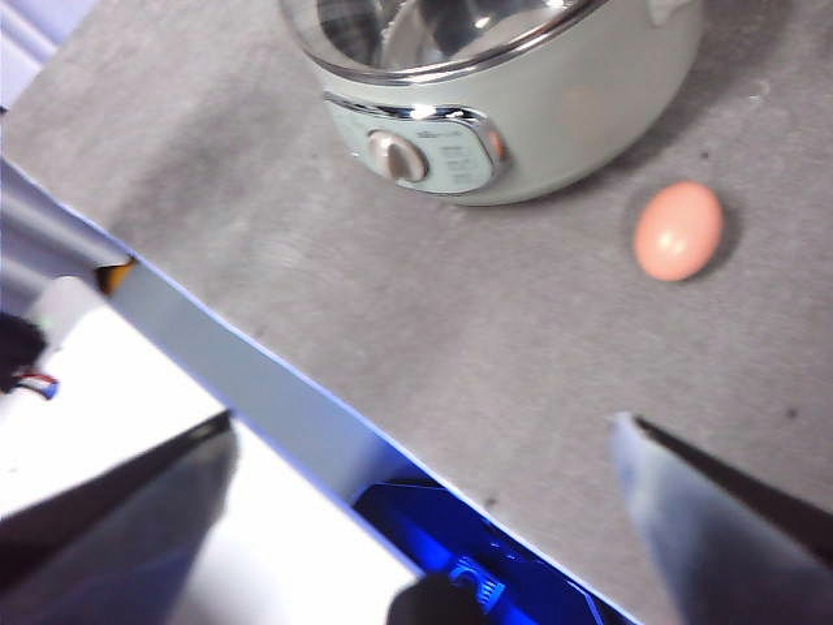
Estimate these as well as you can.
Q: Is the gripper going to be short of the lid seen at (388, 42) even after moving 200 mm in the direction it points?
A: Yes
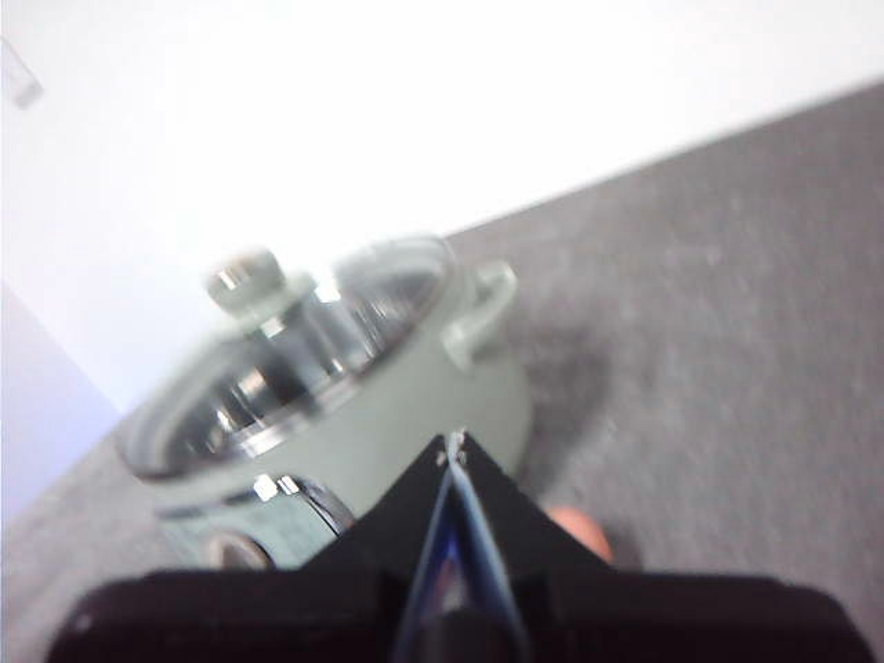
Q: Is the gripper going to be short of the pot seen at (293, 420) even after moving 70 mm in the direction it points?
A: Yes
